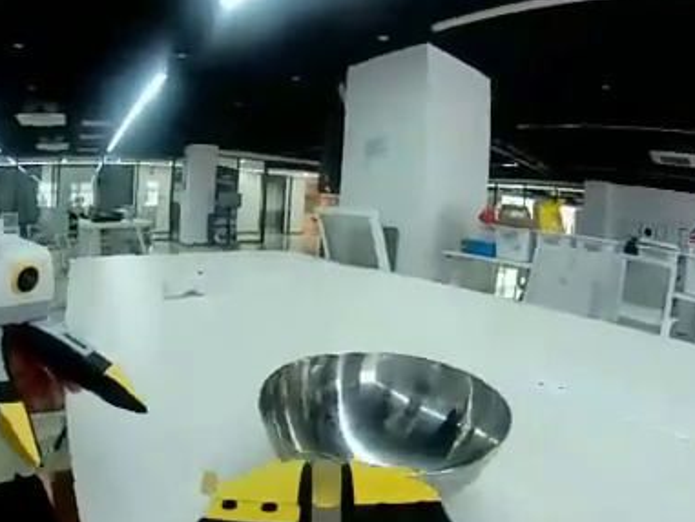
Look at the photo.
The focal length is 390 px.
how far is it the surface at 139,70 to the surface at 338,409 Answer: ~4.82 metres
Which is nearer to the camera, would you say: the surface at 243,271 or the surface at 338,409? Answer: The closer one is the surface at 338,409.
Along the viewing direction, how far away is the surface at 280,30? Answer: The depth is 3.12 metres.
